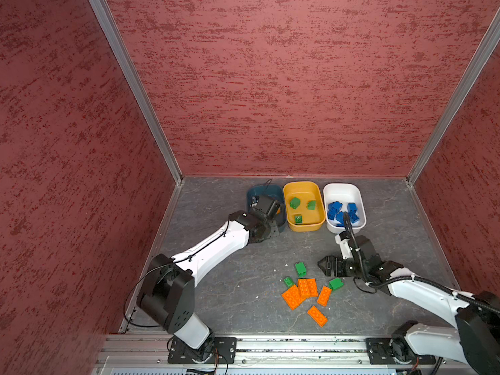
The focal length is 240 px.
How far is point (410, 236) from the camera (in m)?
1.03
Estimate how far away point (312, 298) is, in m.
0.86
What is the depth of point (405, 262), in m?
0.96
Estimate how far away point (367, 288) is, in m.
0.89
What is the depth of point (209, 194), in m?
1.18
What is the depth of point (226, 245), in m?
0.54
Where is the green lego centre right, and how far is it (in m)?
(301, 269), 0.905 m
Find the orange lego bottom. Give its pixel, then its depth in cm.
(314, 312), 83.1 cm
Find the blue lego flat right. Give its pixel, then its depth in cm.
(331, 211), 106.6 cm
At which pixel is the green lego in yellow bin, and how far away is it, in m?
(295, 202), 1.117 m
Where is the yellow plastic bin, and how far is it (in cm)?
(304, 200), 113.3 cm
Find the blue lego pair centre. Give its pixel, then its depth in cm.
(333, 208), 104.9 cm
